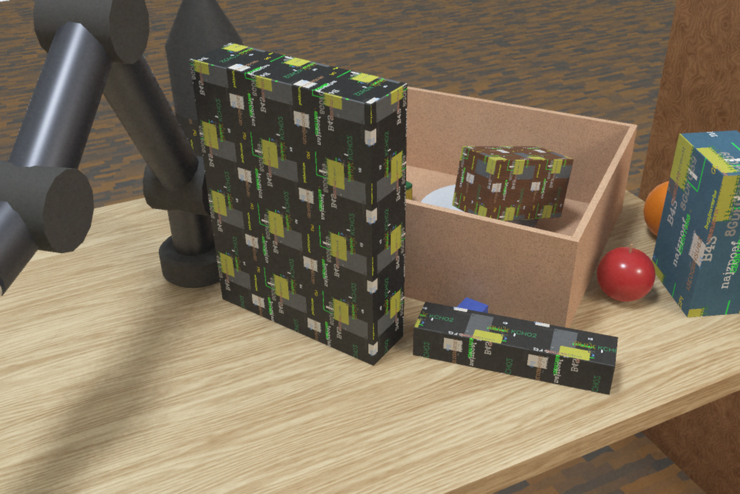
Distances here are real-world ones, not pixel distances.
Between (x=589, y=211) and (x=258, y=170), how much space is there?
0.334 metres

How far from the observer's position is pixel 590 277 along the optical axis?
0.907 metres

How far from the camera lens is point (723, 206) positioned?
30.44 inches

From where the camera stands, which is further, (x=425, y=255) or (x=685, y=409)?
(x=425, y=255)

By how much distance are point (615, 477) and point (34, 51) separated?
11.419ft

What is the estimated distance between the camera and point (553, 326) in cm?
77.8

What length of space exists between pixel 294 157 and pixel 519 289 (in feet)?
0.890

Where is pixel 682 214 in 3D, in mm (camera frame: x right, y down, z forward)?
(332, -34, 840)

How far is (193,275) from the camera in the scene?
0.888 meters

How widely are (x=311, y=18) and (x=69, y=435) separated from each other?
12.830ft

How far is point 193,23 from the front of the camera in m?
0.873

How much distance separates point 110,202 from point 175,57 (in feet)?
6.074

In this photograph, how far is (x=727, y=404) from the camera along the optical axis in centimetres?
147.3

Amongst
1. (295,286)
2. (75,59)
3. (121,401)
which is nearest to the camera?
(75,59)

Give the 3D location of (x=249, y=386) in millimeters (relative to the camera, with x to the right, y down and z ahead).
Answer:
(-116, 134, 764)

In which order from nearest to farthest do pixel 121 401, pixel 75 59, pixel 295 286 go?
pixel 75 59
pixel 121 401
pixel 295 286

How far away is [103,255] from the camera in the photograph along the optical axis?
37.86 inches

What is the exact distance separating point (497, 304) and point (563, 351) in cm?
10.5

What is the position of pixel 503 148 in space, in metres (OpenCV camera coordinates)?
(0.162, -0.119, 0.960)

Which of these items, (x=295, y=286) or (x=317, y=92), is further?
(x=295, y=286)

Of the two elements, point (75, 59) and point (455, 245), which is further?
point (455, 245)

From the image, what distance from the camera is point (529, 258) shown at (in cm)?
78.6

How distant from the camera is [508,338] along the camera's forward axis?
2.505 feet
